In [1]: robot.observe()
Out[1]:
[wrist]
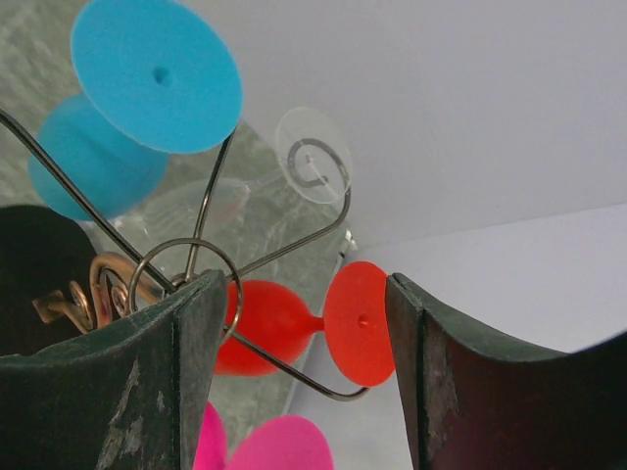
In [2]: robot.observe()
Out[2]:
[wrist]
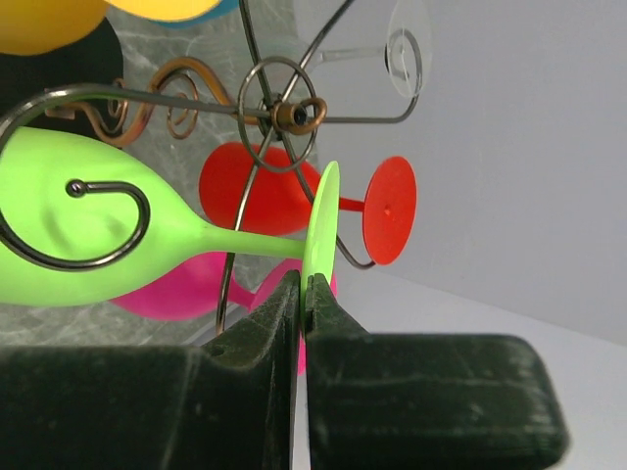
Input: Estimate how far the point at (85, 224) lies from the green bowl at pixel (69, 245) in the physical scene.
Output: 0.009m
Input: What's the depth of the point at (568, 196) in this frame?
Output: 0.469m
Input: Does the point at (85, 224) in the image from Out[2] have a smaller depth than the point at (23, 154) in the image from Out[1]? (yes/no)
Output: yes
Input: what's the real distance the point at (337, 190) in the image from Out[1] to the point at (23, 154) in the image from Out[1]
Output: 0.372m
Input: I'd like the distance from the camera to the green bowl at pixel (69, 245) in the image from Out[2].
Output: 0.143m
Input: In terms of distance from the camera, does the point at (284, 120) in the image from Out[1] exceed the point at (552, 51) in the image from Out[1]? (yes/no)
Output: no
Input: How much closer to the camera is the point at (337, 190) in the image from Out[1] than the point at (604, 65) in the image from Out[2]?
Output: 0.148m
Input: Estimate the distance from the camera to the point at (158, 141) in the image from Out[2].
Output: 0.473m
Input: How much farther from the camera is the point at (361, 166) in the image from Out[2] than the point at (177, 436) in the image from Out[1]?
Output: 0.566m
